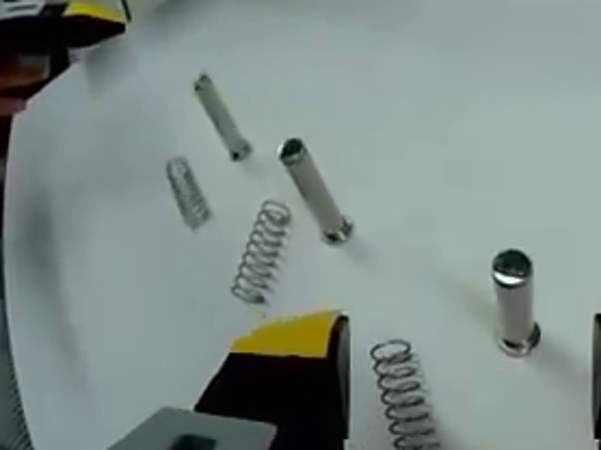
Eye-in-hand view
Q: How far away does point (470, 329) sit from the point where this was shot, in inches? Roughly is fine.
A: About 7 in.
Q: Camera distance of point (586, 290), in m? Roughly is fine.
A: 0.15 m from the camera.
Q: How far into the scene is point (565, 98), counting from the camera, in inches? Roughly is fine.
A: Roughly 9 in.
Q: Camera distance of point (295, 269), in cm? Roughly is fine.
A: I'd say 22 cm.
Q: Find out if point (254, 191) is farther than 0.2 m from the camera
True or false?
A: True
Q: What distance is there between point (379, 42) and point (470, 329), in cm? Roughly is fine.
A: I'd say 23 cm.
